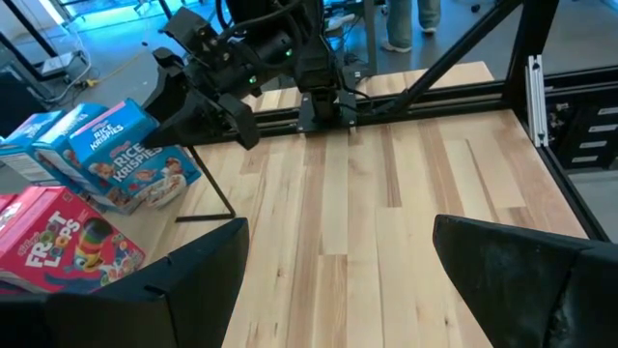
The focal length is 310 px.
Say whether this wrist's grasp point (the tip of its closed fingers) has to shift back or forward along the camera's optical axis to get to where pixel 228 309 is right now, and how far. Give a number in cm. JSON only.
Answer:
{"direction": "back", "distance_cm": 2.2}

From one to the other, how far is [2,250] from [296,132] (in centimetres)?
53.6

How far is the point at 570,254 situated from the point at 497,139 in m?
0.58

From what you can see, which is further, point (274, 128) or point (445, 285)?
point (274, 128)

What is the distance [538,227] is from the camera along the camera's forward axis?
43.1 centimetres

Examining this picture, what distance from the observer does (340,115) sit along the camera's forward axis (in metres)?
0.67

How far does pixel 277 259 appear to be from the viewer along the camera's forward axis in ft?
1.61

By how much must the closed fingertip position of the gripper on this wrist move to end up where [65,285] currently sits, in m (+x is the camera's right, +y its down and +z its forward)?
(-0.224, 0.075, 0.159)

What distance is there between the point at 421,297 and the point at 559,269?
38.3cm

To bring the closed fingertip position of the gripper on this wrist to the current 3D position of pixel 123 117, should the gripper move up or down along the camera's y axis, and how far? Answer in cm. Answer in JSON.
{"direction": "up", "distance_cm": 8.4}

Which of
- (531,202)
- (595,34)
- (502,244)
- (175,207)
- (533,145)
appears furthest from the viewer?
(595,34)

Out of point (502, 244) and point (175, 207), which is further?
point (175, 207)

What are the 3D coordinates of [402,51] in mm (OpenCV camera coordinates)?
(687, -949, 2365)

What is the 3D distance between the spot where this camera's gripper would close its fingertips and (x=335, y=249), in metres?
0.38

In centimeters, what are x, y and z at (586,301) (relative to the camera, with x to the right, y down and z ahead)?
(4.7, 2.1, 5.3)

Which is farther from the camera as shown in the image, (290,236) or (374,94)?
(374,94)

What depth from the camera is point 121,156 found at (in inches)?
13.50

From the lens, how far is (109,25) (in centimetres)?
439.7

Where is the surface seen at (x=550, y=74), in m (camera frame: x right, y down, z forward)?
(0.470, -0.200, 0.607)

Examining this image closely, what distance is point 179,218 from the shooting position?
0.60 metres

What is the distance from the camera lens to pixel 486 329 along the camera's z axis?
8.1 centimetres

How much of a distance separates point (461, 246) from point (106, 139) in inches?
13.94

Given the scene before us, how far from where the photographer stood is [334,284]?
442 mm

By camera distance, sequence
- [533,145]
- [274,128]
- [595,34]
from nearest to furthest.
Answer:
[533,145] < [274,128] < [595,34]

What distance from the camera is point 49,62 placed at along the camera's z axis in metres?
3.27

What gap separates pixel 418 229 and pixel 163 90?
0.39 metres

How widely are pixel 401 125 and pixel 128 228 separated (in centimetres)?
51.6
